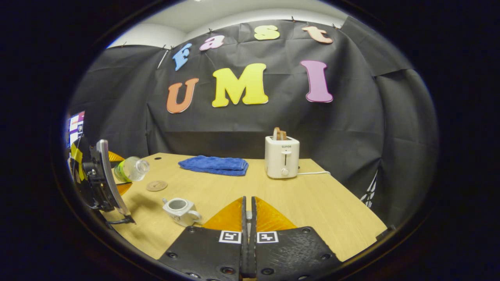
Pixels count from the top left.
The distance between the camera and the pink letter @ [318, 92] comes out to 54cm.
